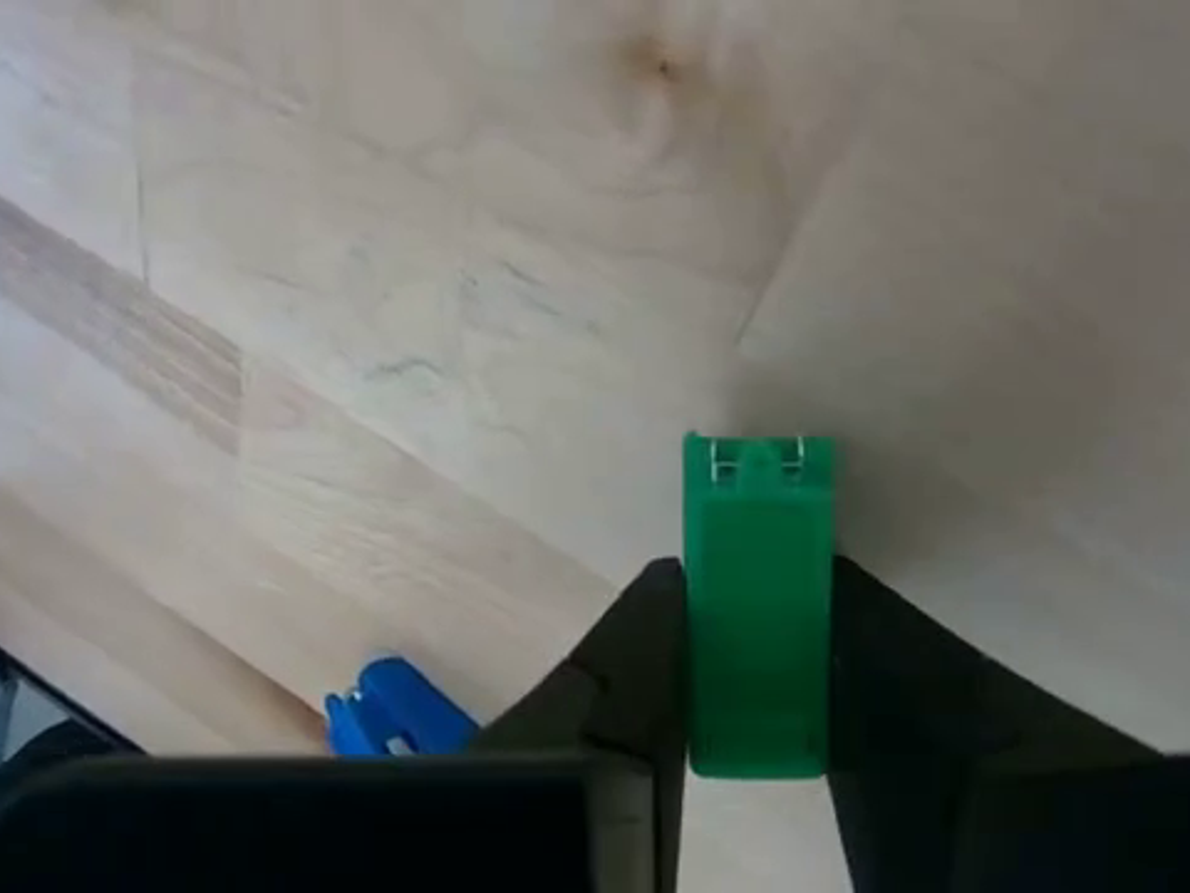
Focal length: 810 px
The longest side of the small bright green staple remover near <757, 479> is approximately 3.8 cm.
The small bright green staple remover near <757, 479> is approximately 1.6 cm in width.
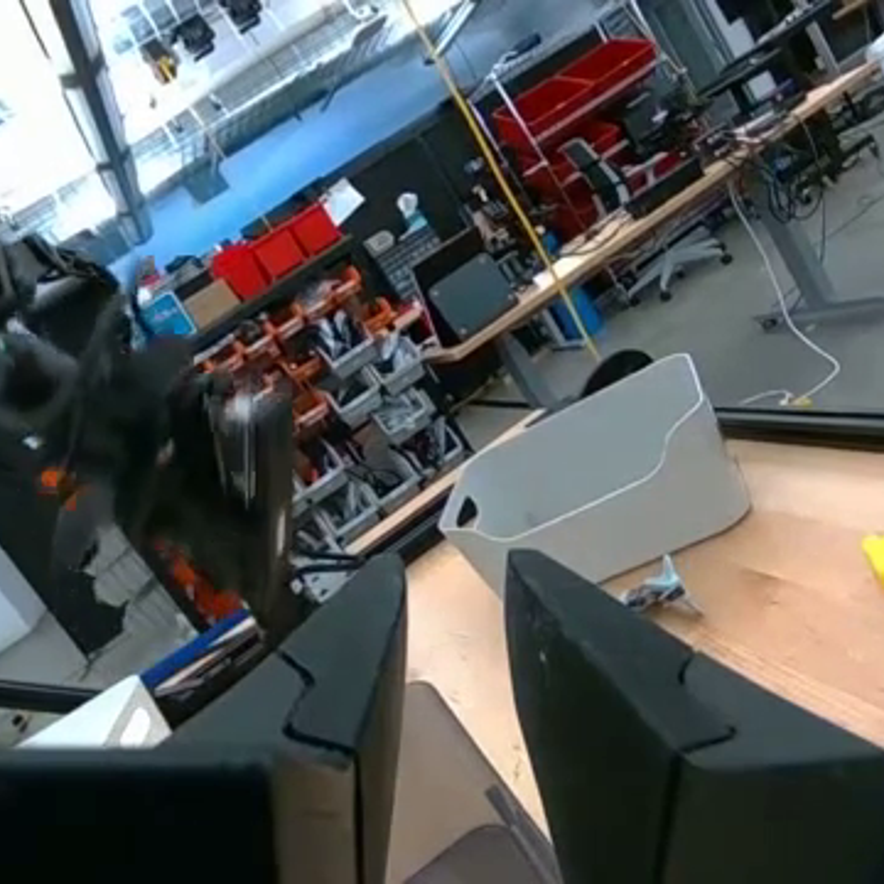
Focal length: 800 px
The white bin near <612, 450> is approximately 18.2 cm in width.
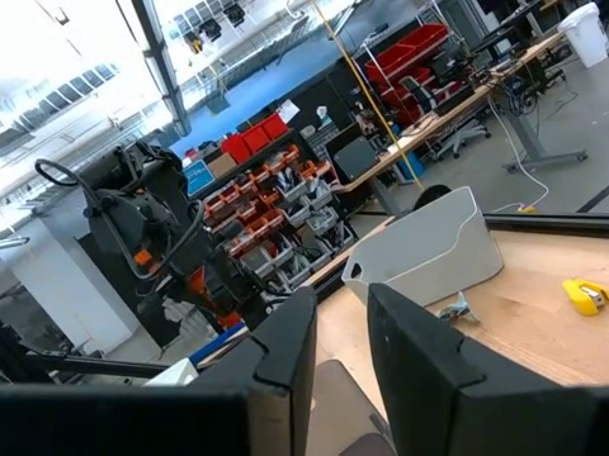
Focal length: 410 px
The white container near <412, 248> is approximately 18.0 cm in width.
